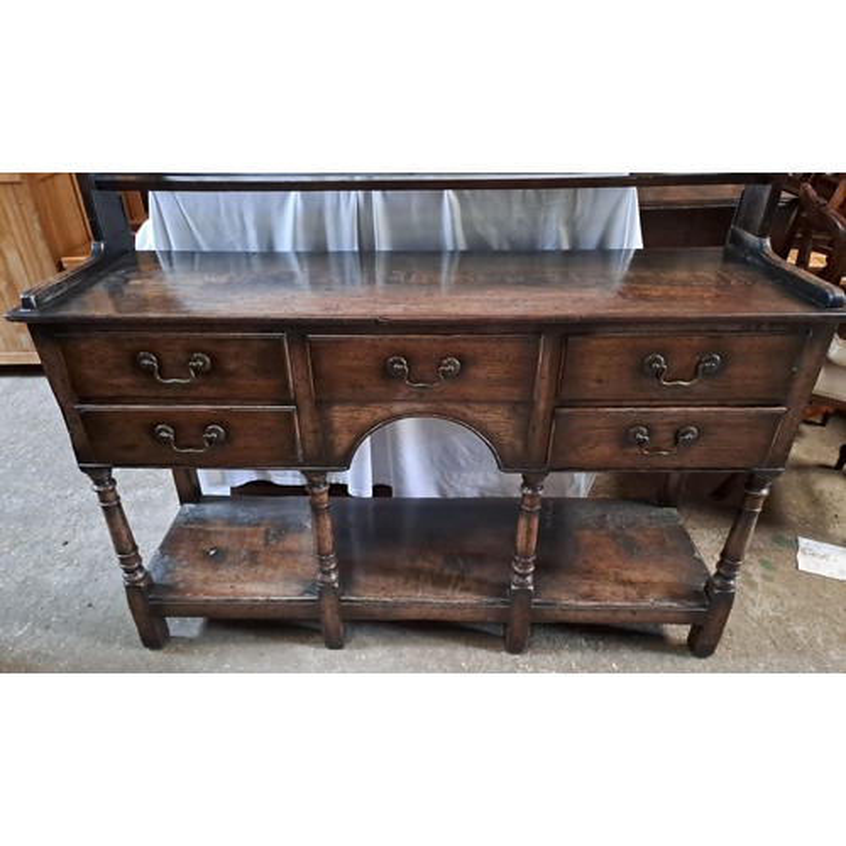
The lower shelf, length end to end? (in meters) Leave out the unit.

1.34

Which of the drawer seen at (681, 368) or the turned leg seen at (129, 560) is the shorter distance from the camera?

drawer

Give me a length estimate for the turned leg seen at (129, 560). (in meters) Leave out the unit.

0.43

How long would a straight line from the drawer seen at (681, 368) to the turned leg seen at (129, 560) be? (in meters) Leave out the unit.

1.23

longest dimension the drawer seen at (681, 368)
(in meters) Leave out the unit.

0.44

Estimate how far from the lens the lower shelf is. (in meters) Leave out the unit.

1.84

